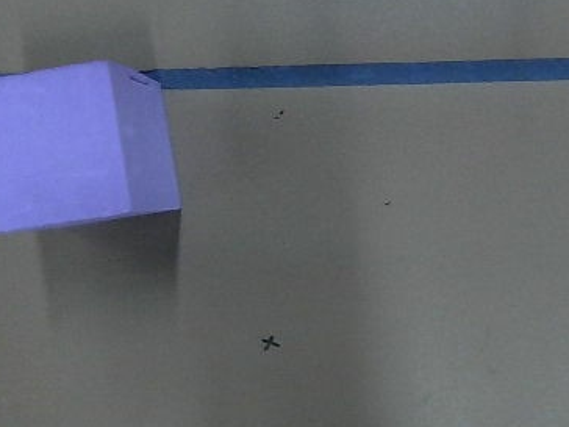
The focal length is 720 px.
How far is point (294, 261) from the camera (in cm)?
33.5
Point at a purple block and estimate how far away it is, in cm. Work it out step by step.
Location: (67, 141)
Edge pixels: (57, 67), (82, 222)
Size in pixels = √((82 − 57)² + (222 − 67)²) = 157 px
Real size ≈ 6.0 cm
Depth = focal length × real size / size in pixels = 720 × 6.0 / 157 = 27.5 cm
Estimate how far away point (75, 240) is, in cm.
33.8
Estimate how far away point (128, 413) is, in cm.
33.9
